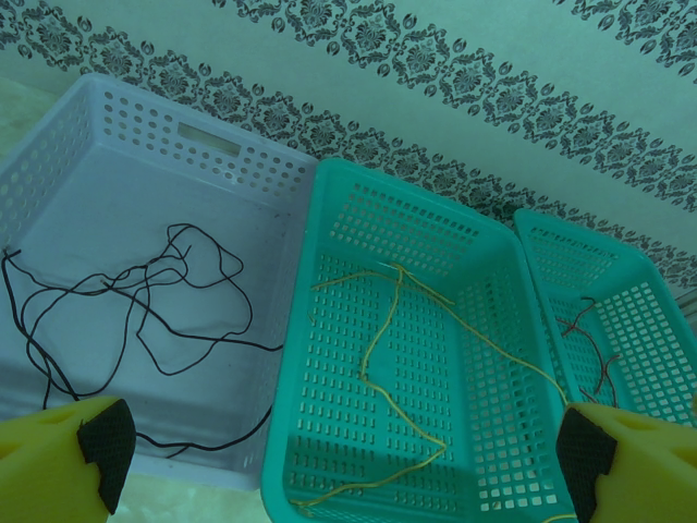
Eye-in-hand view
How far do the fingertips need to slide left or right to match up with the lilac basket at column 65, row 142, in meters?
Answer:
left by 0.267
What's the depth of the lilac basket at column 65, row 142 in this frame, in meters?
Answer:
0.405
